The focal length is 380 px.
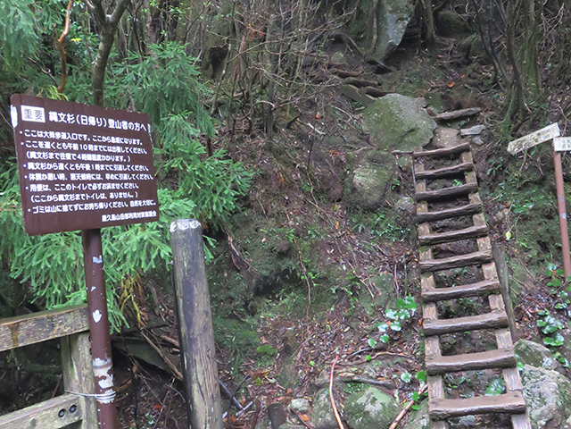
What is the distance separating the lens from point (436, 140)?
7.24 metres

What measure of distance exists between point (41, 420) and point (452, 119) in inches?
313

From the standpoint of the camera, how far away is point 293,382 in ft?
13.8

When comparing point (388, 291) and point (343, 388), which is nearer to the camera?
point (343, 388)

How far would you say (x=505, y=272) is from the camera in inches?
161

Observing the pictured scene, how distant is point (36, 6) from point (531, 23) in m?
6.10

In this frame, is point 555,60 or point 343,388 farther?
point 555,60

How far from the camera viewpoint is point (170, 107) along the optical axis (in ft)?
12.5

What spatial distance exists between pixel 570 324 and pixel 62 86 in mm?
5513

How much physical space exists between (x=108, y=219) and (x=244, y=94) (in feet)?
13.9

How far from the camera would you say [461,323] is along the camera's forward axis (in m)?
3.61

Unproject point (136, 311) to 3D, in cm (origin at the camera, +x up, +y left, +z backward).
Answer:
(-106, 163, -419)

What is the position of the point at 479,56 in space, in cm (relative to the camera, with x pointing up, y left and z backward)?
(383, -472, -932)

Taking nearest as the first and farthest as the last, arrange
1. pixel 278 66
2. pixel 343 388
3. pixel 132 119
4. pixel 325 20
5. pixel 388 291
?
pixel 132 119 → pixel 343 388 → pixel 388 291 → pixel 278 66 → pixel 325 20

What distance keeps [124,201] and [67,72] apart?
2.22 metres

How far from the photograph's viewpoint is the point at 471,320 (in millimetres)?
3646

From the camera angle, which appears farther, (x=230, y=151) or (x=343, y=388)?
(x=230, y=151)

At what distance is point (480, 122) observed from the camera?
728cm

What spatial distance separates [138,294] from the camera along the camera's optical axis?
4383 millimetres

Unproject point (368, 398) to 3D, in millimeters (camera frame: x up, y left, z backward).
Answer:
(-1740, -783, -3637)

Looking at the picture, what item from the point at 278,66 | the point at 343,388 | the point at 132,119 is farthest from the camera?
the point at 278,66

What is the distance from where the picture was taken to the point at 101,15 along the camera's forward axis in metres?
2.75

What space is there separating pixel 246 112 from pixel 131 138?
4157mm
